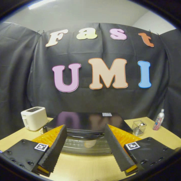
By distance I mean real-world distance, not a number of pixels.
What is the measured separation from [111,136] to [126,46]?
88.3 centimetres

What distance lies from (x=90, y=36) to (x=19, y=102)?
3.675 ft

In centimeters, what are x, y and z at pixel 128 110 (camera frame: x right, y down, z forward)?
(36.6, 21.1, 71.5)

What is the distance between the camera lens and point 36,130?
44.5 centimetres

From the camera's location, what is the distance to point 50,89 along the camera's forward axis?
78.5 centimetres

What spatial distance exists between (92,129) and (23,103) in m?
0.883

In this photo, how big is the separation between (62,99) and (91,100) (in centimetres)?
29.2

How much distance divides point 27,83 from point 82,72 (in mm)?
676

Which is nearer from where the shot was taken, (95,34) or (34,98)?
(95,34)

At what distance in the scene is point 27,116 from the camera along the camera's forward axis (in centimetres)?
41.2

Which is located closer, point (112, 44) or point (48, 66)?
point (112, 44)

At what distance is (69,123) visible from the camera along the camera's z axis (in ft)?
0.993

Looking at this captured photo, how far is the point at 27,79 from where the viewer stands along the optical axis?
0.747m

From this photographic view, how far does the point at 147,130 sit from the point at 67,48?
1132 millimetres

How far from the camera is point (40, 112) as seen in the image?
54.3 centimetres

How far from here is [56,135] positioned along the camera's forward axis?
3.64 inches

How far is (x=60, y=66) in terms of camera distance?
758mm

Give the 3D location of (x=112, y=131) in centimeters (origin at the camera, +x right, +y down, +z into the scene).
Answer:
(3.5, 7.3, 11.0)

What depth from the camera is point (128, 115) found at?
0.717 meters

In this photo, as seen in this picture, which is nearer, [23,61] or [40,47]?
[23,61]

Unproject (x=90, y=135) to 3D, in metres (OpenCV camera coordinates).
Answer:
(0.000, 0.167, 0.227)
